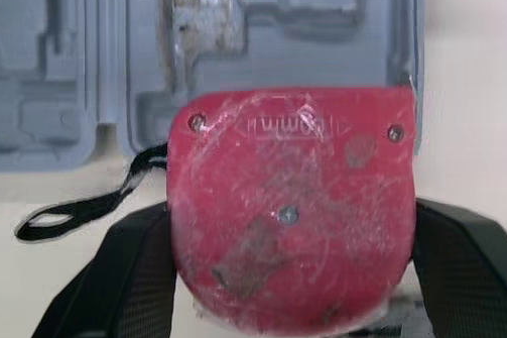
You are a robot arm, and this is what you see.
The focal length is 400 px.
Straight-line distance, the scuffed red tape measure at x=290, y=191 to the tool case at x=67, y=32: 12 cm.
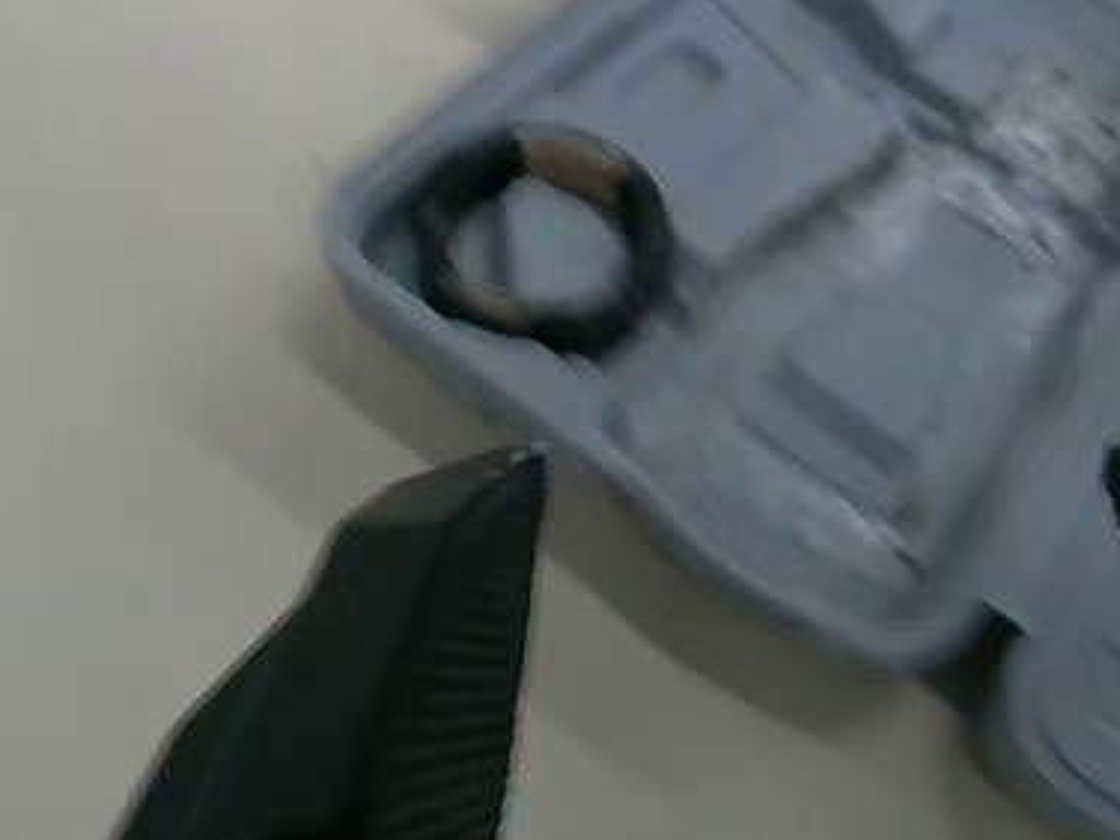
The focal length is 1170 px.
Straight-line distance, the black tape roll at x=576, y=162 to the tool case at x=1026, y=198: 9 cm.
